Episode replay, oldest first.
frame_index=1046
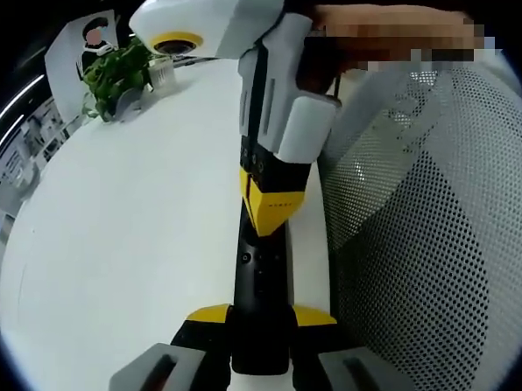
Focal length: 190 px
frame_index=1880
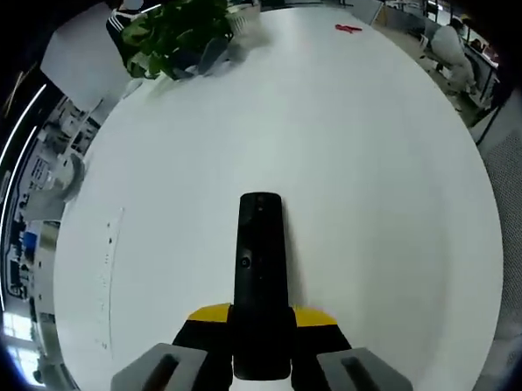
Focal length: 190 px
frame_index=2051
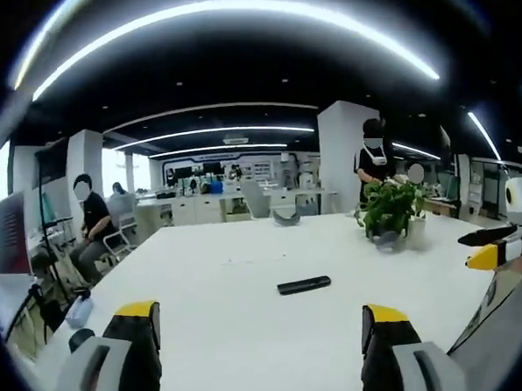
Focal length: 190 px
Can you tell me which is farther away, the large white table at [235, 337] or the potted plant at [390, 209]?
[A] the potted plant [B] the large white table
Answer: A
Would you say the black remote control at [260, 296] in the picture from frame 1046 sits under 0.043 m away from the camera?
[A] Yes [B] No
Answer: B
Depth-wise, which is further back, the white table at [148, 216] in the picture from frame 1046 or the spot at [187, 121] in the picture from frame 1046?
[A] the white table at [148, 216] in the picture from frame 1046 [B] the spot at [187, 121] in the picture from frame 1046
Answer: B
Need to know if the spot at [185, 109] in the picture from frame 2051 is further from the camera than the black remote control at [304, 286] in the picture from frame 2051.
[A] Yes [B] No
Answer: A
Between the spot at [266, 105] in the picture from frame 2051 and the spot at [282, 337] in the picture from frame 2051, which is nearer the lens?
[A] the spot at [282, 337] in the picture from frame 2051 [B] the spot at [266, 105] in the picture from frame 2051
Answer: A
